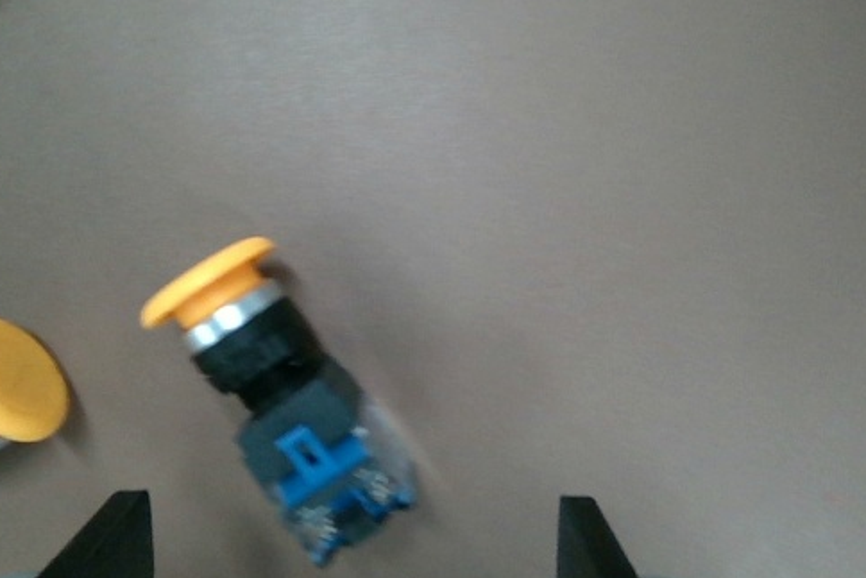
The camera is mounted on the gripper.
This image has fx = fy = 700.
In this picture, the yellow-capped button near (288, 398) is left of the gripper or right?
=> left
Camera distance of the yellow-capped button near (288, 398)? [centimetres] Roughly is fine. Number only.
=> 17
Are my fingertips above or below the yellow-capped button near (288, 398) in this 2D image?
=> below
